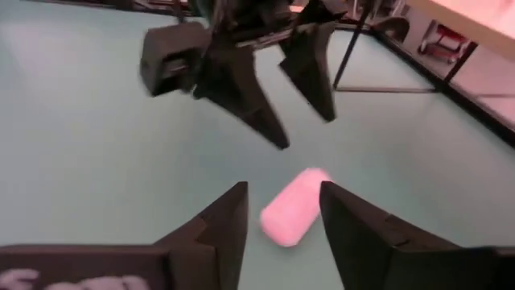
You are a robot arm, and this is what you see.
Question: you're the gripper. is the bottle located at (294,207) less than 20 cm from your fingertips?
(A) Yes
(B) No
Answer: (A) Yes

